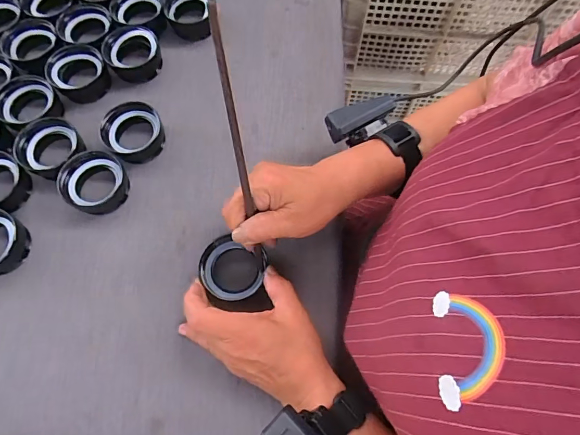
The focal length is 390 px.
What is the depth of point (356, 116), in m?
0.39
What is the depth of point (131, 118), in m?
0.43
